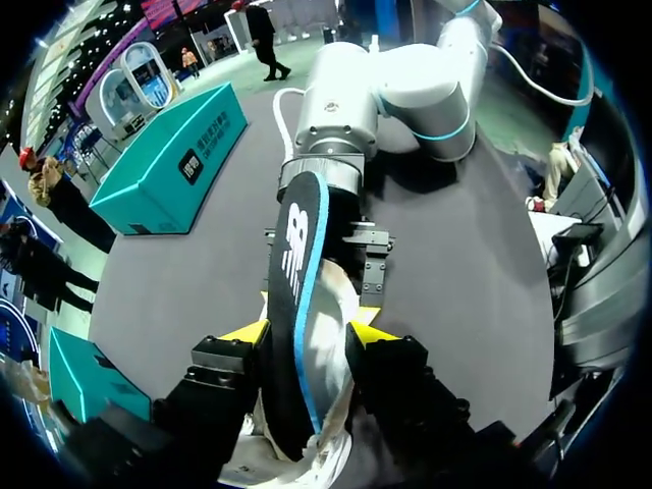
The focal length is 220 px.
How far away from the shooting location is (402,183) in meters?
0.32

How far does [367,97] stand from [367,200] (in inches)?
6.03

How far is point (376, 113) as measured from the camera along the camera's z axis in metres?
0.22

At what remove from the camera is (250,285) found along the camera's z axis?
28.1 centimetres

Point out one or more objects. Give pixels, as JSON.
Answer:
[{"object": "blue-edged insole", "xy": [295, 256]}]

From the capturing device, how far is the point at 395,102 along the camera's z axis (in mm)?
191

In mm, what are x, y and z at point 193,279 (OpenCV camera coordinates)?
(-202, 58, 302)

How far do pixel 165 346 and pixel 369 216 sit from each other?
37.9cm

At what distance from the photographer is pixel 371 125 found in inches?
7.96

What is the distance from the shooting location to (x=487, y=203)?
0.893 ft

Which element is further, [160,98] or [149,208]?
[160,98]

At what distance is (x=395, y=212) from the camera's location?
0.29m

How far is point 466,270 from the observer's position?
9.21 inches

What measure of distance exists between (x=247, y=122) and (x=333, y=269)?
55.3 cm

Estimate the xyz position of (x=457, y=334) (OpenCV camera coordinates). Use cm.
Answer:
(16.5, 10.7, 20.0)

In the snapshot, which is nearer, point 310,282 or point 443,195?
point 310,282

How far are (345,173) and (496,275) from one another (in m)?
0.25
